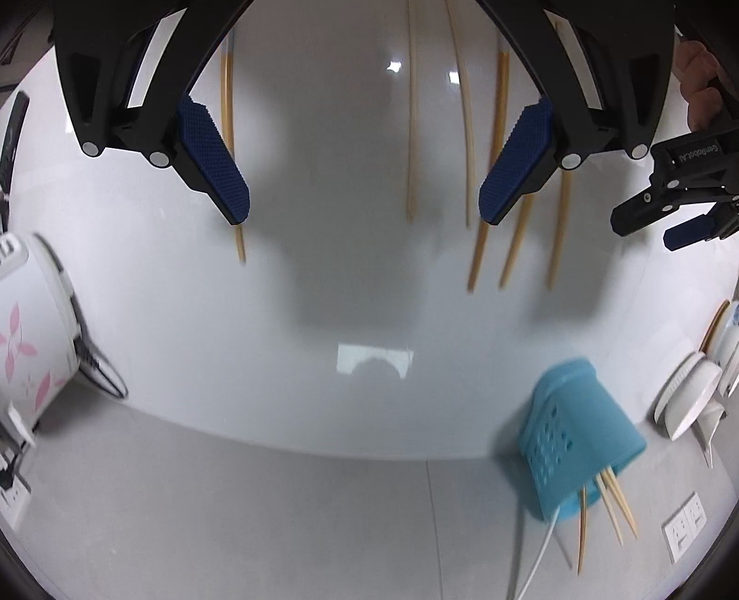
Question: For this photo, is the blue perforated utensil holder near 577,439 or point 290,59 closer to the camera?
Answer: point 290,59

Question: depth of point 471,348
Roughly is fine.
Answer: about 23 centimeters

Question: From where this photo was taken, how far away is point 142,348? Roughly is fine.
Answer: about 24 centimeters

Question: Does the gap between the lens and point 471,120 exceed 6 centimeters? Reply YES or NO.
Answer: YES

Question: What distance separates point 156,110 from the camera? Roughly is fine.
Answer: about 4 centimeters

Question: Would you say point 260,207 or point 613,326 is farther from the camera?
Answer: point 613,326

